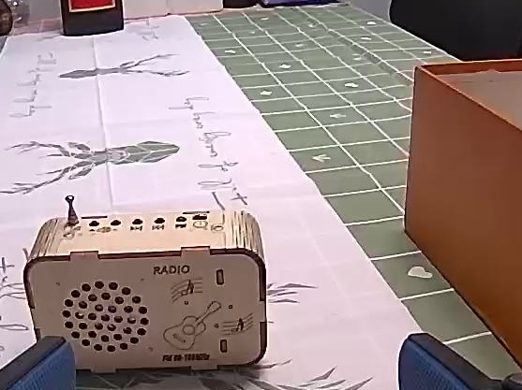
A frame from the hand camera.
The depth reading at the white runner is 0.689 m.
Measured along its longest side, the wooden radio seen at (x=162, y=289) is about 0.114 m.
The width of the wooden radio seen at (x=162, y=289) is 0.078 m.
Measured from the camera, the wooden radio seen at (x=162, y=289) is 0.326 m away.
